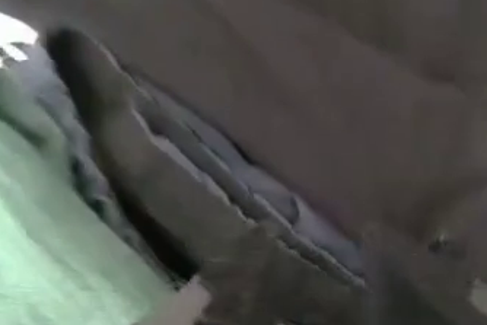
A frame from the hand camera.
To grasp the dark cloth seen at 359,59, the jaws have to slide right.
